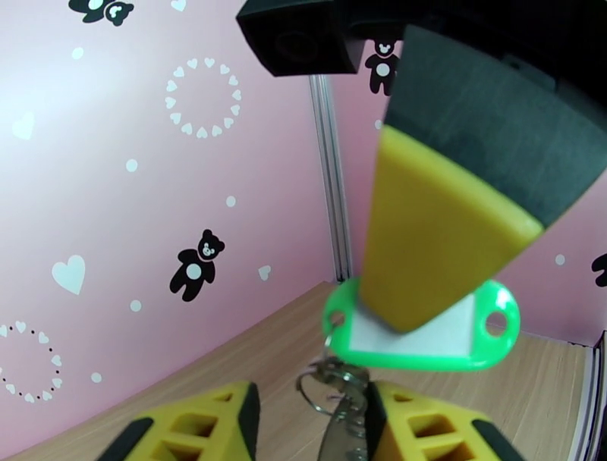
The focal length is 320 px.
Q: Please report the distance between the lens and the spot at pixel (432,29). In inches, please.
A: ~2.6 in.
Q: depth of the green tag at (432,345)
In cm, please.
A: ~6.6 cm.
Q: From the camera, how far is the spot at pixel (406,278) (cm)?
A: ~6.3 cm.
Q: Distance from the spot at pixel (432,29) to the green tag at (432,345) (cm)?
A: ~8.0 cm.
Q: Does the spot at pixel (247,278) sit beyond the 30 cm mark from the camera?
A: Yes.
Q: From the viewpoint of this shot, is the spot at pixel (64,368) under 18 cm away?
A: No.
